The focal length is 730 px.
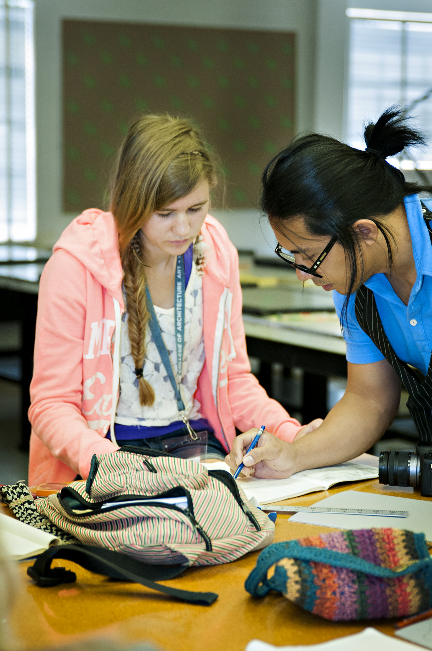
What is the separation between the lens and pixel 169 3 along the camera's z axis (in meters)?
6.05

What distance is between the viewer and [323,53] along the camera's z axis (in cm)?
651

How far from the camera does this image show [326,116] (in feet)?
21.7

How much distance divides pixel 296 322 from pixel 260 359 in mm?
183

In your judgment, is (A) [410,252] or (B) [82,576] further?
(A) [410,252]

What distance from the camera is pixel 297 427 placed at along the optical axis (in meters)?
1.60

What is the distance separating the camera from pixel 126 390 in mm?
1614

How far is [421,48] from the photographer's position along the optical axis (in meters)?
6.75

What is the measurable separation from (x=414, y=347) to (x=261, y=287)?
2.15m

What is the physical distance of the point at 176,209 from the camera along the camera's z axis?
1.55m

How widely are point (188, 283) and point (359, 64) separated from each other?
555 cm

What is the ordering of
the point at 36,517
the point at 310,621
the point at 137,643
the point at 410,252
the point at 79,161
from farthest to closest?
the point at 79,161 → the point at 410,252 → the point at 36,517 → the point at 310,621 → the point at 137,643

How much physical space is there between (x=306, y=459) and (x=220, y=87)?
17.8ft

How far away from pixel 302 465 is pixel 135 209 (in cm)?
64

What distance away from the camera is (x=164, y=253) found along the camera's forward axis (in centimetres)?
169

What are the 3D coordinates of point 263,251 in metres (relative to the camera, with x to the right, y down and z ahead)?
(0.43, -0.68, 6.68)

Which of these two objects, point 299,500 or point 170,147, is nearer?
point 299,500

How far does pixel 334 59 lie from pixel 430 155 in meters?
1.22

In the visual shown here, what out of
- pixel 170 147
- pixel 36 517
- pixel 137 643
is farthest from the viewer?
pixel 170 147

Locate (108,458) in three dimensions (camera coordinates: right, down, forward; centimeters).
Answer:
(-15, 18, 100)

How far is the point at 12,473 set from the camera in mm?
3366

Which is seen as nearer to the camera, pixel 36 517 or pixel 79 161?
pixel 36 517

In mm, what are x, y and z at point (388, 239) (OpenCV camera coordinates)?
(299, -149, 1268)
